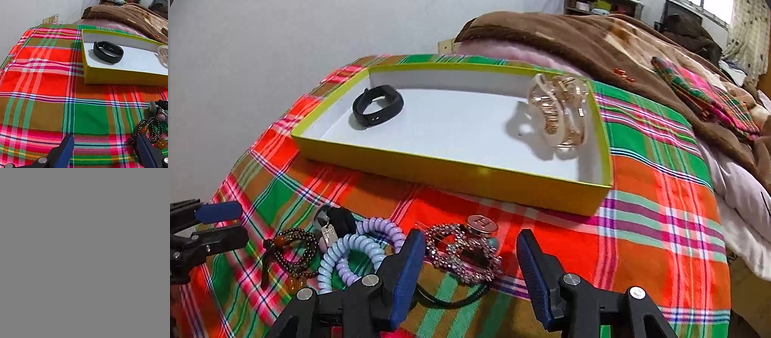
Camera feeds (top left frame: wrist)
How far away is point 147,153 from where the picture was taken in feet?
0.236

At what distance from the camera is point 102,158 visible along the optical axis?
0.117 meters

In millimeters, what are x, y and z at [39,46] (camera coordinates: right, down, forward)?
(-101, -86, 259)

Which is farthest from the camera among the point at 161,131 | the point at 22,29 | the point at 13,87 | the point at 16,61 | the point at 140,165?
the point at 22,29

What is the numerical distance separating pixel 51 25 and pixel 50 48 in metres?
0.150

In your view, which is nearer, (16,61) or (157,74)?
(157,74)

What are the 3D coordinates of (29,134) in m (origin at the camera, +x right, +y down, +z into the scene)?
(-0.068, 0.057, 0.129)

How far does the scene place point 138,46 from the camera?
1.004 feet

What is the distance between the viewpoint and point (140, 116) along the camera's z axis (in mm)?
160

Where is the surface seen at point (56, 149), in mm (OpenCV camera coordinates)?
(-23, 49, 86)

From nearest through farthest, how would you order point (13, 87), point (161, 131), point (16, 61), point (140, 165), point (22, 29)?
point (140, 165), point (161, 131), point (13, 87), point (16, 61), point (22, 29)

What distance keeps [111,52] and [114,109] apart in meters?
0.149

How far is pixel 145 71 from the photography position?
236 mm

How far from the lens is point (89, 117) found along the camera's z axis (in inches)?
6.04

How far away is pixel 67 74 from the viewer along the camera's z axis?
0.667ft

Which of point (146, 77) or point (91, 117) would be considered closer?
point (91, 117)

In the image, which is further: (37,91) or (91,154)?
(37,91)

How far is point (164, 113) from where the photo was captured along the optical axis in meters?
0.150

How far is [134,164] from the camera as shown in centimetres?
11.1

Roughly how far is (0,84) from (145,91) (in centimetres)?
25.2

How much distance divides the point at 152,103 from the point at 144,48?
21.1cm

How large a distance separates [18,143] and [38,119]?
0.135ft

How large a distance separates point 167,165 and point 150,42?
0.331 m
